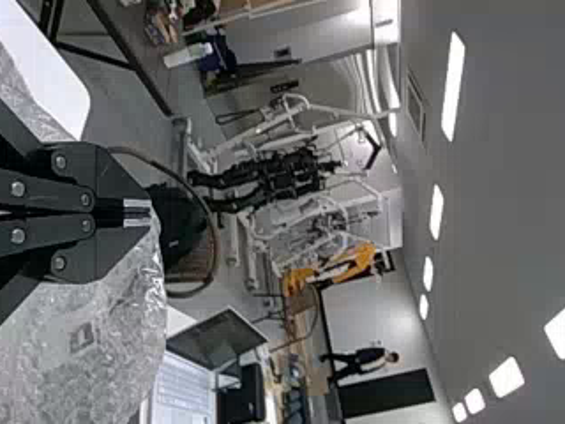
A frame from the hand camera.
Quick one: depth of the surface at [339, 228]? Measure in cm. 427
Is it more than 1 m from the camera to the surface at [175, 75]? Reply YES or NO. YES
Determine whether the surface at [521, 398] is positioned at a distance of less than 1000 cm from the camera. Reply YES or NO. YES
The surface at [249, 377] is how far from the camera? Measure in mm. 1419
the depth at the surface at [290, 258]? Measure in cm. 557
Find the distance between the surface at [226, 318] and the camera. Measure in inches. 43
